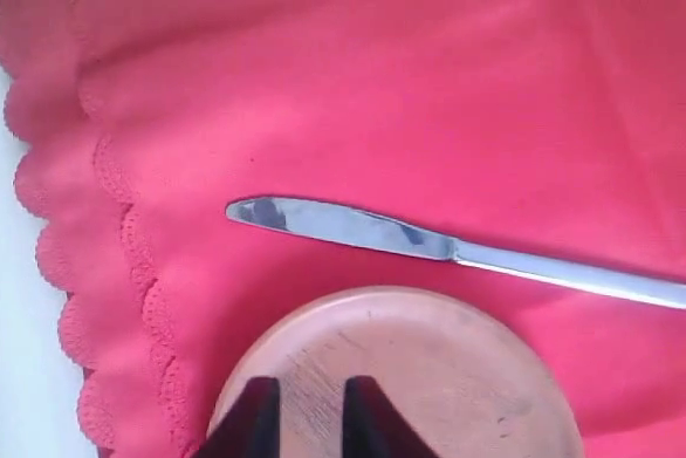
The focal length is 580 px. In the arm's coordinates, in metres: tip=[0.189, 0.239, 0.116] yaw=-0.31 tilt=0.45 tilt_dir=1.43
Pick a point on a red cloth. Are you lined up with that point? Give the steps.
Red cloth: pixel (406, 94)
Going straight down, the gripper lands at: (329, 365)
Error right in the picture ≈ 0.033 m
Error up in the picture ≈ 0.122 m
Picture right, in the arm's axes = (cos(yaw), sin(yaw)) = (cos(-0.31), sin(-0.31)) = (0.952, -0.305)
Picture up, in the arm's axes = (-sin(yaw), cos(yaw)) = (0.305, 0.952)
Move = error right × picture right + error up × picture up = 0.033 × (0.952, -0.305) + 0.122 × (0.305, 0.952) = (0.069, 0.106) m
New position = tip + move = (0.189, 0.239) + (0.069, 0.106) = (0.258, 0.345) m
Distance to move = √(0.069² + 0.106²) = 0.126 m
Lined up (within 0.02 m)? 0.126 ≥ 0.02, so no
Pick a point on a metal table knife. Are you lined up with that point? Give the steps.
Metal table knife: pixel (347, 227)
Going straight down, the gripper lands at: (329, 365)
Error right in the picture ≈ 0.006 m
Error up in the picture ≈ 0.059 m
Picture right, in the arm's axes = (cos(yaw), sin(yaw)) = (cos(-0.31), sin(-0.31)) = (0.952, -0.305)
Picture up, in the arm's axes = (-sin(yaw), cos(yaw)) = (0.305, 0.952)
Move = error right × picture right + error up × picture up = 0.006 × (0.952, -0.305) + 0.059 × (0.305, 0.952) = (0.024, 0.054) m
New position = tip + move = (0.189, 0.239) + (0.024, 0.054) = (0.213, 0.293) m
Distance to move = √(0.024² + 0.054²) = 0.059 m
Lined up (within 0.02 m)? 0.059 ≥ 0.02, so no
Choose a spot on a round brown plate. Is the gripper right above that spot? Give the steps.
Round brown plate: pixel (464, 410)
Going straight down, the gripper lands at: (329, 365)
Error right in the picture ≈ 0.054 m
Error up in the picture ≈ -0.016 m
Picture right, in the arm's axes = (cos(yaw), sin(yaw)) = (cos(-0.31), sin(-0.31)) = (0.952, -0.305)
Picture up, in the arm's axes = (-sin(yaw), cos(yaw)) = (0.305, 0.952)
Move = error right × picture right + error up × picture up = 0.054 × (0.952, -0.305) + (-0.016) × (0.305, 0.952) = (0.047, -0.032) m
New position = tip + move = (0.189, 0.239) + (0.047, -0.032) = (0.236, 0.207) m
Distance to move = √(0.047² + (-0.032)²) = 0.057 m
Lined up (within 0.02 m)? 0.057 ≥ 0.02, so no
